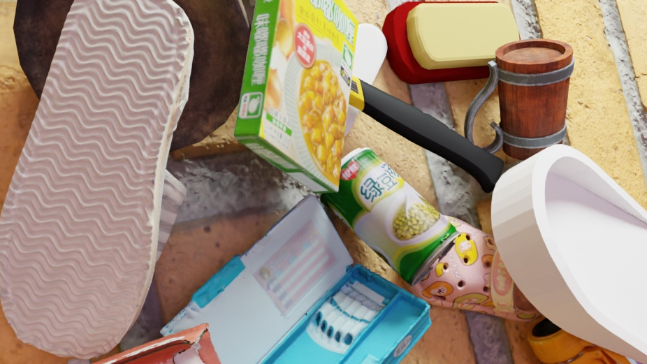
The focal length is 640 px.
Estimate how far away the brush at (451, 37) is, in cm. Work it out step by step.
Edge pixels: (384, 36), (519, 36)
Actual size parallel to the image plane: about 14.6 cm
Apparent size = 519 - 384 = 135 px
Distance = focal length * actual size / apparent size = 640 * 14.6 / 135 = 69.2 cm
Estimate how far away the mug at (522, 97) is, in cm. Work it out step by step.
Edge pixels: (520, 40), (521, 159)
Actual size parallel to the image plane: about 12.8 cm
Apparent size = sqrt((521 - 520)^2 + (159 - 40)^2) = 119 px
Distance = focal length * actual size / apparent size = 640 * 12.8 / 119 = 68.8 cm
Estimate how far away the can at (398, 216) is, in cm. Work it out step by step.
Edge pixels: (341, 160), (443, 257)
Actual size parallel to the image plane: about 12.7 cm
Apparent size = sqrt((443 - 341)^2 + (257 - 160)^2) = 141 px
Distance = focal length * actual size / apparent size = 640 * 12.7 / 141 = 57.6 cm
